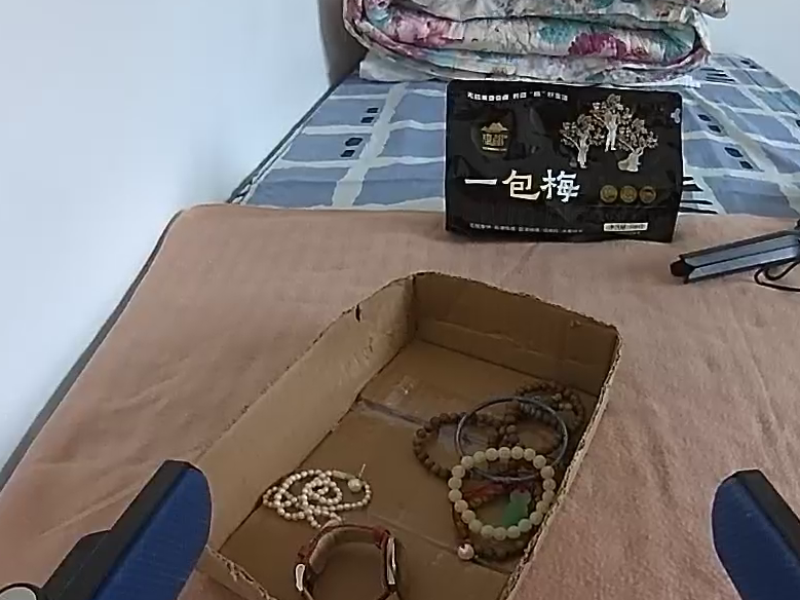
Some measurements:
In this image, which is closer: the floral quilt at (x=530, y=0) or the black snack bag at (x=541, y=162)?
the black snack bag
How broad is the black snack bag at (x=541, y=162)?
148 millimeters
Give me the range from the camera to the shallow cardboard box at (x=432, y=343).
483 millimeters
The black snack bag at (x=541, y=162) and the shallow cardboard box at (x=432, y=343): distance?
223 millimeters
